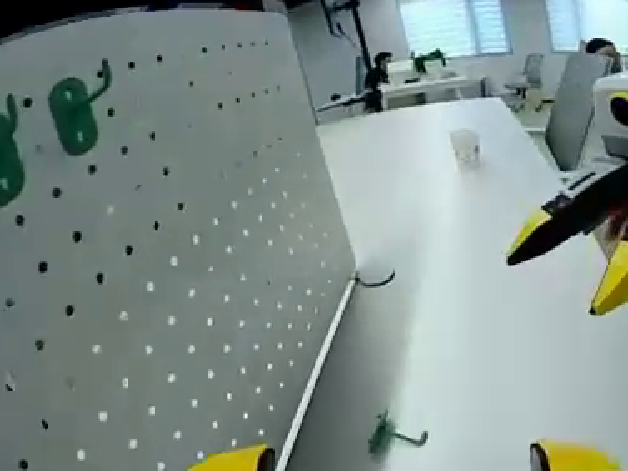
How much more remote from the camera is the green hook assembly at pixel (392, 435) than the white pegboard at pixel (112, 295)? -> Something like 9.5 cm.
How much more remote from the camera is the spot at (355, 125) than the white table at pixel (480, 295)? -> Something like 127.4 cm.
How much more remote from the camera is the spot at (400, 213) than the spot at (498, 436)? -> Something like 41.6 cm.
